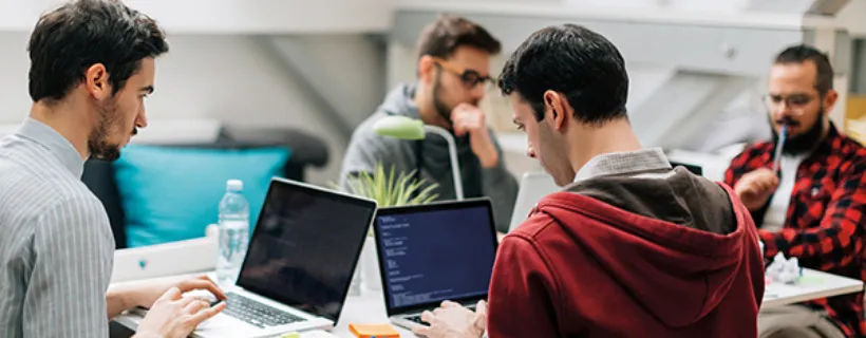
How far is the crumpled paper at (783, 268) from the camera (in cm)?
307.8
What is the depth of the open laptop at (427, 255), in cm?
267.4
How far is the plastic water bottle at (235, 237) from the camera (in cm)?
300.6
